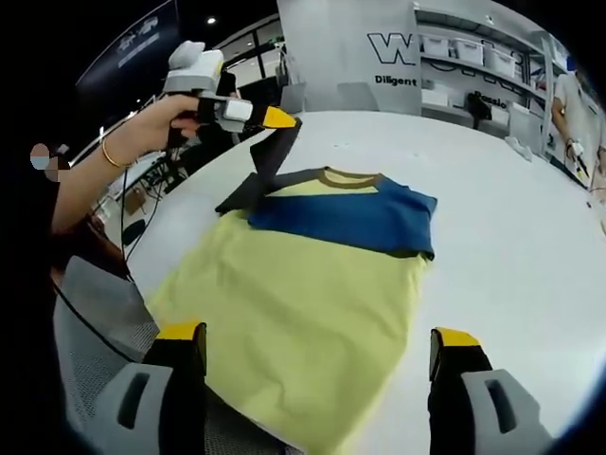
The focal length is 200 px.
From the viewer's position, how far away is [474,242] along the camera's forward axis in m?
0.225

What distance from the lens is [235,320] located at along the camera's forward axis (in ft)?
0.676

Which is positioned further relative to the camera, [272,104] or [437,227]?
[272,104]

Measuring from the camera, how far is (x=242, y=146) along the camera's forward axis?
2.384 ft

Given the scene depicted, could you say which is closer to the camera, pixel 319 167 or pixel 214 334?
pixel 214 334

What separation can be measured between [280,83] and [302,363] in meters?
2.852

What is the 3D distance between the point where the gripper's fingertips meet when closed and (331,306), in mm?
79

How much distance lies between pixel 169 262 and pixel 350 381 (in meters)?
0.352

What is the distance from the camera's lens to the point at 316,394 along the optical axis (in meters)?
0.140

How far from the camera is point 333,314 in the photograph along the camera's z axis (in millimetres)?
197

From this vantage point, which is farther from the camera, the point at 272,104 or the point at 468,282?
the point at 272,104

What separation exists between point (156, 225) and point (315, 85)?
8.391ft

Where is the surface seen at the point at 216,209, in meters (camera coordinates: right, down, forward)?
(-0.208, -0.061, 0.387)

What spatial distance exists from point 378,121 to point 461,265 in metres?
0.743

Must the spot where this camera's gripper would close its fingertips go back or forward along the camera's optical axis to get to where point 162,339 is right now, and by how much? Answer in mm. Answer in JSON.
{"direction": "back", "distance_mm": 61}

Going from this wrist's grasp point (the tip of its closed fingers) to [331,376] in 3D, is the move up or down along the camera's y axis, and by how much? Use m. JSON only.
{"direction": "down", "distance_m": 0.073}

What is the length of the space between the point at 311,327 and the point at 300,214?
0.598 feet

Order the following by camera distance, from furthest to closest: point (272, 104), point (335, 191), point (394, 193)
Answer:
point (272, 104), point (335, 191), point (394, 193)

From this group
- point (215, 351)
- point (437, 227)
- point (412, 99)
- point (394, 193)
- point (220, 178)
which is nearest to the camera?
point (215, 351)

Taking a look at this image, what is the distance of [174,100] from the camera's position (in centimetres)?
14.1

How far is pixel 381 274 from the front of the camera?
0.726 ft

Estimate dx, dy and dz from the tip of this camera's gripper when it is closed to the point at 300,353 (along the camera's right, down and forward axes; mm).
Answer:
(-24, 57, 44)

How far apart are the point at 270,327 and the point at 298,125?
0.248 metres

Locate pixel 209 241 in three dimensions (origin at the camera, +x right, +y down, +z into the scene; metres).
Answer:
(-0.182, 0.006, 0.316)

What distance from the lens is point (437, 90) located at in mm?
1322

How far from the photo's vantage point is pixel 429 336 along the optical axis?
158 mm

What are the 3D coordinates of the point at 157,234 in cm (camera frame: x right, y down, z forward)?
(-38.1, -0.7, 37.8)
